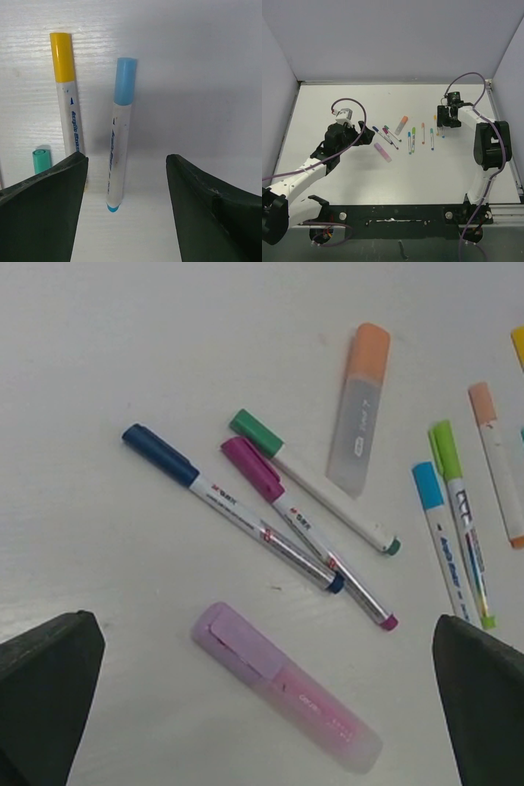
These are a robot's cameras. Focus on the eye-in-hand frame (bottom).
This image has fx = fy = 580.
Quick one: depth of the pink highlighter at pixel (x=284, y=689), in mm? Close to 284 mm.
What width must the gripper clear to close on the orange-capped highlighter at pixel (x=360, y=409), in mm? Just about 25 mm.
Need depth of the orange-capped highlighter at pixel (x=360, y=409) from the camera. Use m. Depth: 0.348 m.
